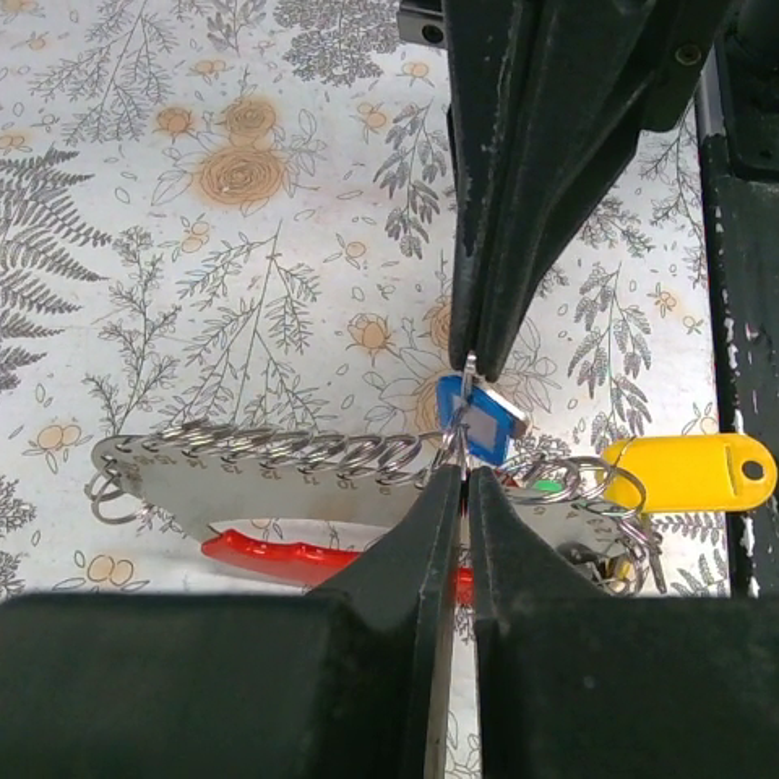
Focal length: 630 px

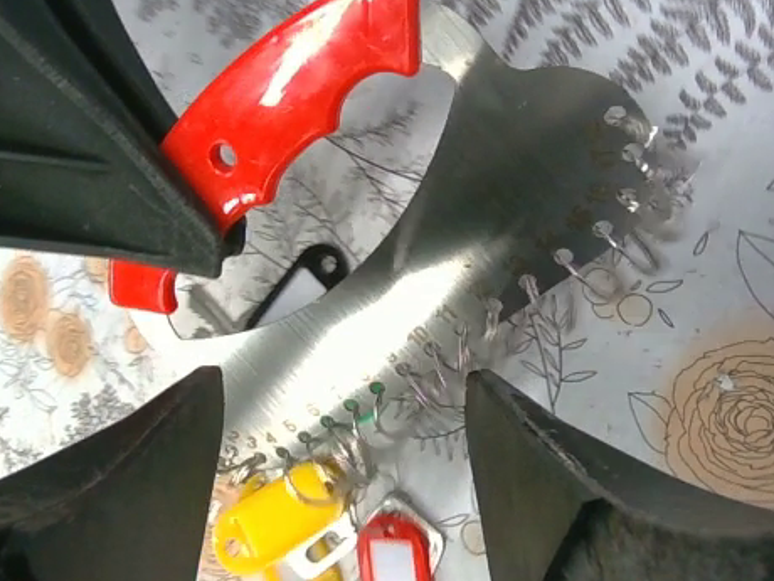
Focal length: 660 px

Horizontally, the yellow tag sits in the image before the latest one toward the right.
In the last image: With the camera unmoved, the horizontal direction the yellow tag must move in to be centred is right.
